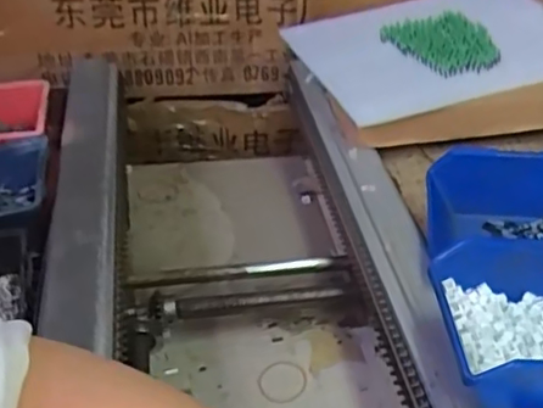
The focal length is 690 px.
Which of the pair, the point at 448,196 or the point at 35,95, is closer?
the point at 448,196

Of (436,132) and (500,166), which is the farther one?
(436,132)

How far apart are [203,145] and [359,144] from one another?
328mm

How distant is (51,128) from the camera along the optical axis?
84.5 cm

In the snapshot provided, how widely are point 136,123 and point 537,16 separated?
1.702ft

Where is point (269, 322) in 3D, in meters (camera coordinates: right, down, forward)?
(-0.002, 0.115, 0.659)

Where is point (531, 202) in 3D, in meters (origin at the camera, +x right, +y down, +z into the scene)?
(0.228, -0.002, 0.587)

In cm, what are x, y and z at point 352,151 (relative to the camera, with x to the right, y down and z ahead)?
(8.1, -5.1, 69.0)

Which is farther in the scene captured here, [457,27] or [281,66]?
[281,66]

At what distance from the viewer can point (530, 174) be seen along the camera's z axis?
0.576m

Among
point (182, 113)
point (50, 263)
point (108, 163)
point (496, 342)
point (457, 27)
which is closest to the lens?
point (496, 342)

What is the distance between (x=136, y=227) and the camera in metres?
0.817

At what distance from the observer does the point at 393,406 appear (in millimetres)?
567

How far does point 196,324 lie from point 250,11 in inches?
17.44

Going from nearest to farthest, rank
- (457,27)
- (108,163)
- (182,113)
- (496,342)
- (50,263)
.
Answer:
1. (496,342)
2. (50,263)
3. (108,163)
4. (457,27)
5. (182,113)

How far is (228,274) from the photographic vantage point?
0.674 m

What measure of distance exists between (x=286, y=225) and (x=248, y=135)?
0.193 metres

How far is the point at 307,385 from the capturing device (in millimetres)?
590

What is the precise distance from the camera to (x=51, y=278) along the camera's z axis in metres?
0.537

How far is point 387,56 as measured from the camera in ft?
2.459

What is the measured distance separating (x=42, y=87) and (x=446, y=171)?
46.1 cm

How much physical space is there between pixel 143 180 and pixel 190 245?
0.444 ft

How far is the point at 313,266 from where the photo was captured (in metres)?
0.683
